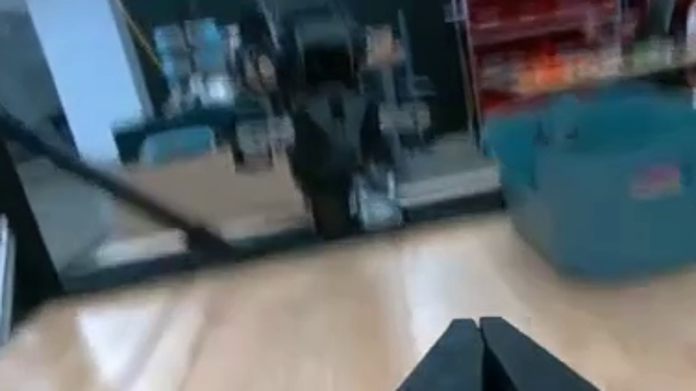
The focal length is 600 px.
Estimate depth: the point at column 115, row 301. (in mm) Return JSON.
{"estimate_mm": 704}
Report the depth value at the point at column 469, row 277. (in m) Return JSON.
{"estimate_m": 0.570}
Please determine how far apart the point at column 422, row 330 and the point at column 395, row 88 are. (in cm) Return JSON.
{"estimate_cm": 22.0}
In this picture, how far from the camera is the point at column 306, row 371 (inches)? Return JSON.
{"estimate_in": 18.3}
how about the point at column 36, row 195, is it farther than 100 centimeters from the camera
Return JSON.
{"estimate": false}
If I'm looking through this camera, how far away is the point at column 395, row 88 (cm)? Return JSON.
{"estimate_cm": 55.3}
